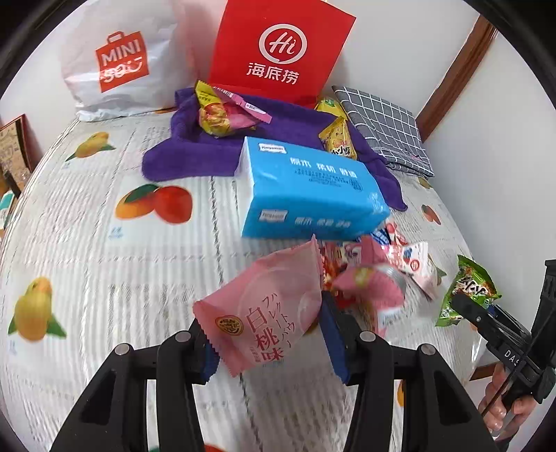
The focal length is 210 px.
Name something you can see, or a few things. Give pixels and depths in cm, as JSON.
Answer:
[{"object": "blue tissue pack", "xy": [309, 193], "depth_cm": 17.3}, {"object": "pink snack packet", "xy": [263, 313], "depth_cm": 8.6}]

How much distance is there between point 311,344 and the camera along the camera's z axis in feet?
0.51

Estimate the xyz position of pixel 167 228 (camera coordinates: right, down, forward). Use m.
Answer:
(-0.097, -0.012, 0.179)

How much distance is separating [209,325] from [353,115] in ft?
1.59

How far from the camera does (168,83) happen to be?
9.82 inches

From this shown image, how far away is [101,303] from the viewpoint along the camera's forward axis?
0.12 metres

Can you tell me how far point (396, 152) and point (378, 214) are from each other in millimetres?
325

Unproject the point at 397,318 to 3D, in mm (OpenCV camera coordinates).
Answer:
(135, 84, 194)

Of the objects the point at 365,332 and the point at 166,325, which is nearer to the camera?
the point at 365,332

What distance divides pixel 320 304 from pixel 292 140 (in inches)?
11.89

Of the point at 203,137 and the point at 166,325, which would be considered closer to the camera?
the point at 166,325

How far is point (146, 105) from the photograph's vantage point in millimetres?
267

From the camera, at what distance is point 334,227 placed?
0.21 metres

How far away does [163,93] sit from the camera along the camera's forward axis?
0.26m

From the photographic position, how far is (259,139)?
0.20 metres

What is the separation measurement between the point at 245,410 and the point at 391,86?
74.9 cm

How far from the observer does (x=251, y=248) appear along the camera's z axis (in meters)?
0.20

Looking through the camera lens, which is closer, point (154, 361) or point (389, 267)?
point (154, 361)
